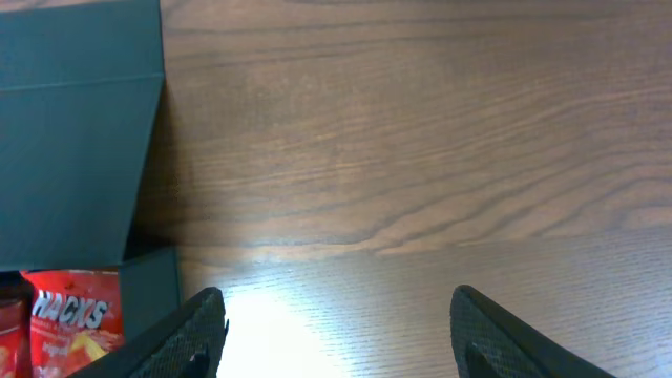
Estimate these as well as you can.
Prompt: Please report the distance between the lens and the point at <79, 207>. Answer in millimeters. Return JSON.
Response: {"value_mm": 270}

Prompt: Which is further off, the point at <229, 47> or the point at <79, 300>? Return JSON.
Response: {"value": "point at <229, 47>"}

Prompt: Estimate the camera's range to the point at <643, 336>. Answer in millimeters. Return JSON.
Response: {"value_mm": 310}

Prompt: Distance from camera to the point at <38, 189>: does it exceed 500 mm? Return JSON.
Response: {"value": false}

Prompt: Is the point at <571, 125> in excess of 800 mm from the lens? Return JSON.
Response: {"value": false}

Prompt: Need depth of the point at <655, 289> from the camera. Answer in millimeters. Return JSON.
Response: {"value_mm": 308}

